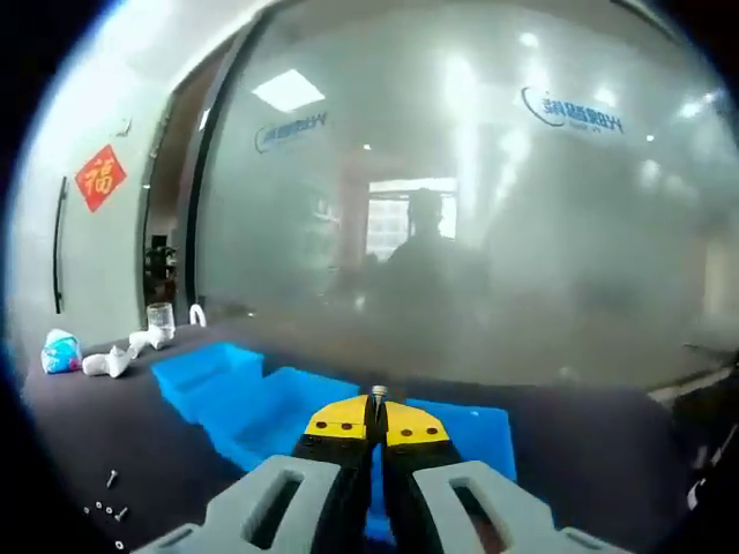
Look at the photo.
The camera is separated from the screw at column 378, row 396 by 115 millimetres.
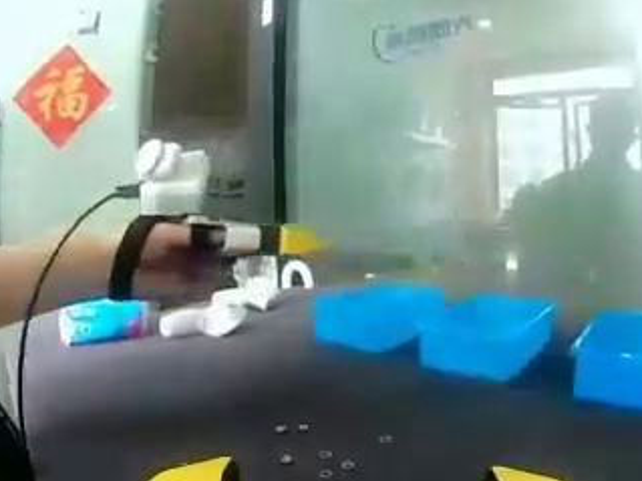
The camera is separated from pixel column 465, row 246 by 744 millimetres.
